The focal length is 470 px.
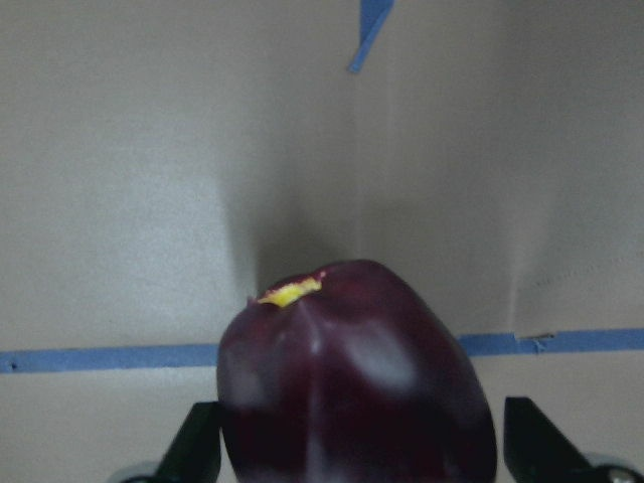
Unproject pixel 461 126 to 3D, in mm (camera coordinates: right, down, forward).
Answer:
(43, -36, 148)

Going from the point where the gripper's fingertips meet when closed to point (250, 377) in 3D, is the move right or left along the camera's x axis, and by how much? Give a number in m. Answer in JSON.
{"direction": "left", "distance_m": 0.032}

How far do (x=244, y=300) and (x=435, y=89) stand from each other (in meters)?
0.096

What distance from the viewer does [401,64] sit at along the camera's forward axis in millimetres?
141

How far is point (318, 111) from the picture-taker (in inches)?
5.74

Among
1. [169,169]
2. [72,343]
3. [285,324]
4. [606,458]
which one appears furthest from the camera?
[606,458]

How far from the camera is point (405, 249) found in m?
0.163

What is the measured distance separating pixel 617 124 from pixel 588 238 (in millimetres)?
39

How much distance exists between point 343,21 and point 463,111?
1.80 inches

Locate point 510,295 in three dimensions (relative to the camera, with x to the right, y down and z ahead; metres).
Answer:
(0.068, 0.020, 0.170)

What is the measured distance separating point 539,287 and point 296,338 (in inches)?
3.83

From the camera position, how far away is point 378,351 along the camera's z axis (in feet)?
0.402

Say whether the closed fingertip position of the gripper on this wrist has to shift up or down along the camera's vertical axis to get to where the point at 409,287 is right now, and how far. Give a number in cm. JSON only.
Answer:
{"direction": "up", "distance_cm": 4.2}

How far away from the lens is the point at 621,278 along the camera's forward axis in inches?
6.62

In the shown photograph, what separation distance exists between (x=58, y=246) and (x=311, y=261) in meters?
0.087

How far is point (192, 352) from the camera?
0.176m

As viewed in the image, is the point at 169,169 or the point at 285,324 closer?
the point at 285,324

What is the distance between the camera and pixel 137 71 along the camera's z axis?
14.1 cm

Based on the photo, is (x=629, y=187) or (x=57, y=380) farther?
(x=57, y=380)

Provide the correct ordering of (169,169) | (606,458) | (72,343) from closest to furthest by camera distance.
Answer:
(169,169) → (72,343) → (606,458)

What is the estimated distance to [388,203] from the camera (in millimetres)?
157

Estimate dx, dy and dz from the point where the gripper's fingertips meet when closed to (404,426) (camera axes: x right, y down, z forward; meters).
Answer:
(0.009, -0.010, -0.040)

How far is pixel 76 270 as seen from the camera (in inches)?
6.43

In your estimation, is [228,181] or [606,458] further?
[606,458]

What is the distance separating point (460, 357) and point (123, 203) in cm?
12.3

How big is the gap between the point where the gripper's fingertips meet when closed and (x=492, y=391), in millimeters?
60

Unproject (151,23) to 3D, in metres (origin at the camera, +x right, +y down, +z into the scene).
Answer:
(-0.050, -0.064, 0.136)
